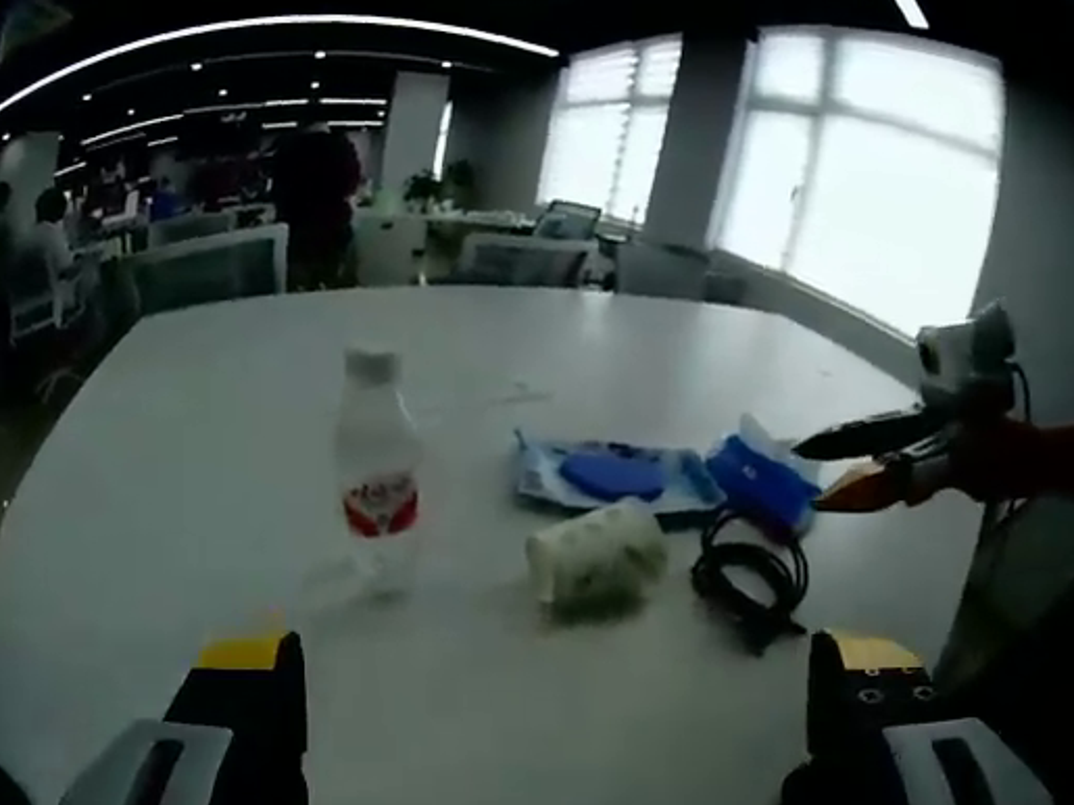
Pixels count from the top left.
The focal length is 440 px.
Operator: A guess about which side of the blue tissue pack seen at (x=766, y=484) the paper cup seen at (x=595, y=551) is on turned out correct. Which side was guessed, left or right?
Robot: Left
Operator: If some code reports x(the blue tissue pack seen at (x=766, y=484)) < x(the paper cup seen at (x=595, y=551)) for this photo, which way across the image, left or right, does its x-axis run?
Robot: Left
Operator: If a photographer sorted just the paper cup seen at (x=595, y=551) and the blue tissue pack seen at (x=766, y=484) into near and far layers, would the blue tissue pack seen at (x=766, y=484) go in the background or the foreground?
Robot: The background
